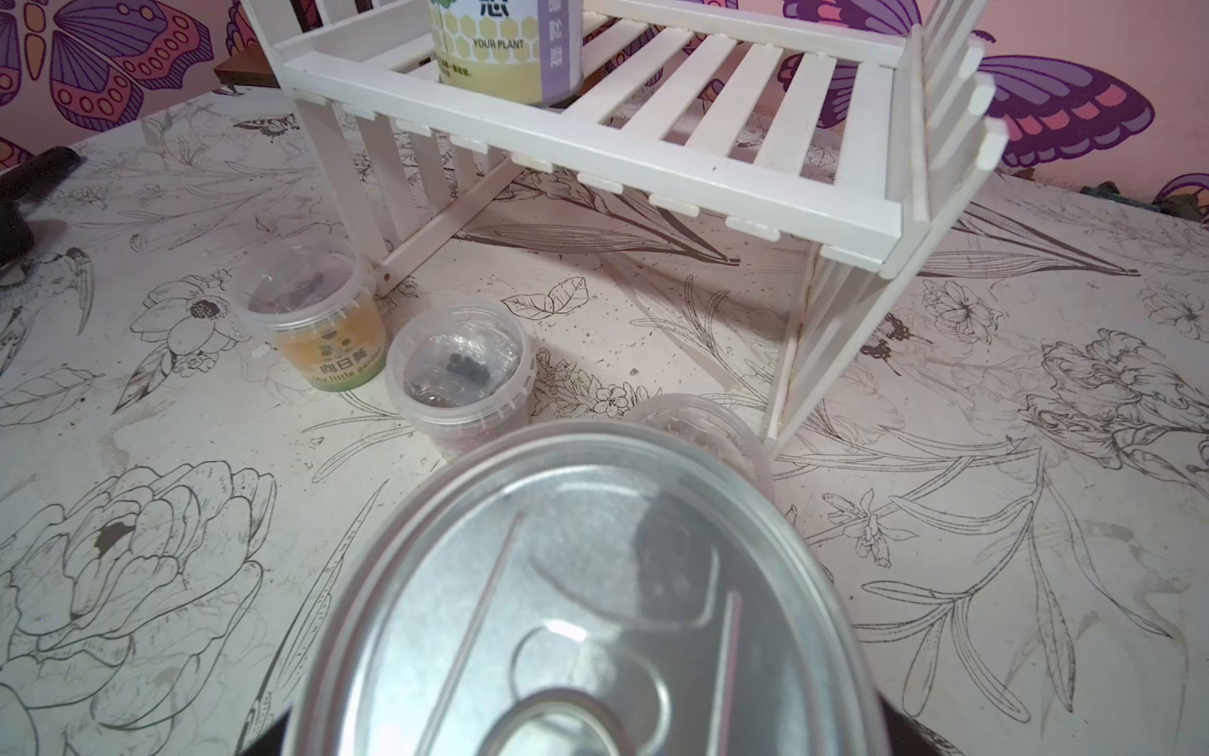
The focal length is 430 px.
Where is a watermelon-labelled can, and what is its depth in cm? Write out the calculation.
Pixel: (505, 45)
Edges: (435, 52), (580, 52)
Apparent size = 580 - 435 = 145 px
True size: about 6.7 cm
Distance = focal length * true size / apparent size = 430 * 6.7 / 145 = 19.9 cm
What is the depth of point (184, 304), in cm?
30.7
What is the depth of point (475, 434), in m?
0.19
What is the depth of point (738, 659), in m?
0.07
